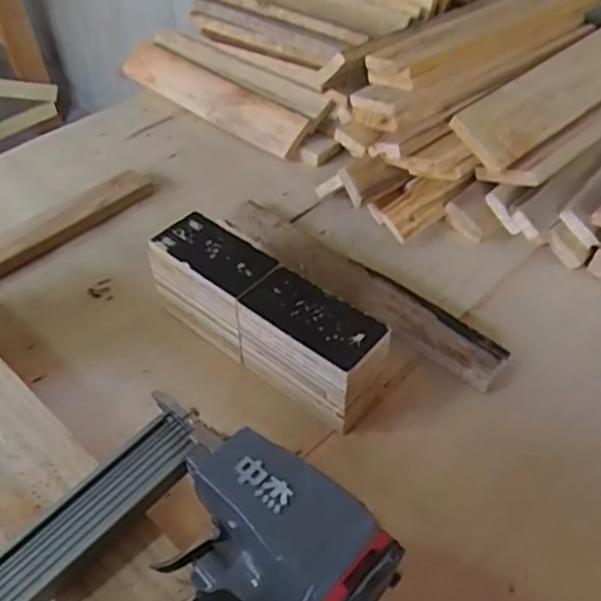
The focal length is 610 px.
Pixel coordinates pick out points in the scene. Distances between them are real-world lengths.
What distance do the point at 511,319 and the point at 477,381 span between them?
0.095m

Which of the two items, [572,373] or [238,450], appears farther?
[572,373]

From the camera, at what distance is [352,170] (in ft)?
2.245

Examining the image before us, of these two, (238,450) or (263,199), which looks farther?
(263,199)

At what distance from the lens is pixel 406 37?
29.10 inches

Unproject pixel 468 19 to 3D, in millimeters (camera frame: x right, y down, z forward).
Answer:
(211, -353, 770)

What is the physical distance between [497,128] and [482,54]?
13.6 cm

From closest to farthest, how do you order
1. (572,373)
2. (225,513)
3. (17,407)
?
(225,513)
(17,407)
(572,373)

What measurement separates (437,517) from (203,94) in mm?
731

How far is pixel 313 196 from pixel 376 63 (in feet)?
0.564

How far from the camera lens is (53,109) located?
7.415ft

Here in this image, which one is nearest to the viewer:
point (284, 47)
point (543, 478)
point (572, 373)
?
point (543, 478)

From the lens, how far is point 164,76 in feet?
3.185

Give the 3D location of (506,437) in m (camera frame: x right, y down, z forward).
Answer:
(0.173, 0.115, 0.517)

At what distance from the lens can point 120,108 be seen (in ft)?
3.130

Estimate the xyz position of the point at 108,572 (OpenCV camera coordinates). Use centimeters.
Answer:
(-10.2, 14.5, 32.5)

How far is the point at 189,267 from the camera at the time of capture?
0.539 m

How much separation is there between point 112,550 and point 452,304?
424 millimetres

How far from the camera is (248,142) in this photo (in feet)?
2.708

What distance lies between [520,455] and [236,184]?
44.9 centimetres

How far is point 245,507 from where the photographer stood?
302 millimetres

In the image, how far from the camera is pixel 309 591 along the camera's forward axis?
27.7 cm
